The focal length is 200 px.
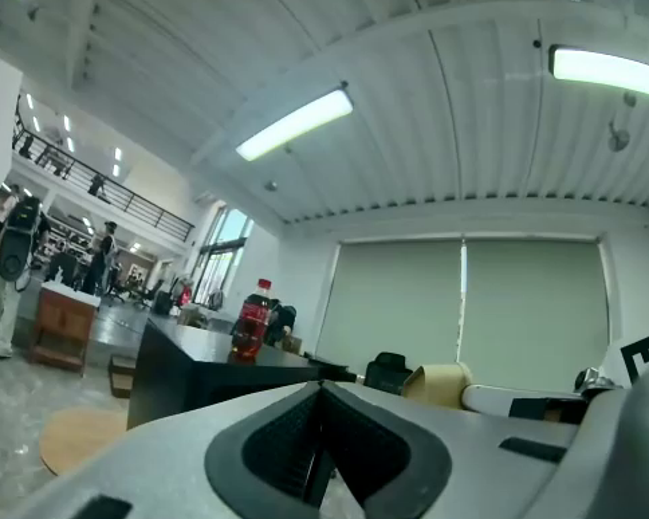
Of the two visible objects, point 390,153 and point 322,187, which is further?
point 322,187

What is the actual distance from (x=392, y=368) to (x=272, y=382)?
6.252 ft

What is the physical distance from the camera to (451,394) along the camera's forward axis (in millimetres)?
154

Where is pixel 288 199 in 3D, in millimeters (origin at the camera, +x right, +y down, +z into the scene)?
(-517, -901, 2944)

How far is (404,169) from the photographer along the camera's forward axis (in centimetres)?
200.0

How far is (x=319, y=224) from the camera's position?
316.7cm

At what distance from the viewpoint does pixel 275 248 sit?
3527mm

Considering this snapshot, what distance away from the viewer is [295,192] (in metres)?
2.761

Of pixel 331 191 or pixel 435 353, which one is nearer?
pixel 435 353

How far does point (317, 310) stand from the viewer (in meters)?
2.603

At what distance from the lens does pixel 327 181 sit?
8.042ft

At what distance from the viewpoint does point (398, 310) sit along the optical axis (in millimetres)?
2247

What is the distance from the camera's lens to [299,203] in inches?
117.48

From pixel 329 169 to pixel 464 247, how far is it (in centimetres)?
180.7

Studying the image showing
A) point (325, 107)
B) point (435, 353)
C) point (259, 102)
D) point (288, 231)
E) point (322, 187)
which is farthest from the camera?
point (288, 231)

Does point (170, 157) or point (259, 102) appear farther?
point (170, 157)

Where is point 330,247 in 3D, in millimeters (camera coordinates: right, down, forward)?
(88, -176, 2932)

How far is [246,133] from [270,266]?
2.096 meters

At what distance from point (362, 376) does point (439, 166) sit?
238.5cm

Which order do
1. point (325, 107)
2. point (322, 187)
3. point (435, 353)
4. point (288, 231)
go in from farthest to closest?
point (288, 231)
point (322, 187)
point (435, 353)
point (325, 107)

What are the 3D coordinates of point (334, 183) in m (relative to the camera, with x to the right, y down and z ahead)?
(0.128, -0.938, 2.439)

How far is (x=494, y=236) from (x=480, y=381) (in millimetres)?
1558

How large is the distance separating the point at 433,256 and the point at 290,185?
203.0 cm
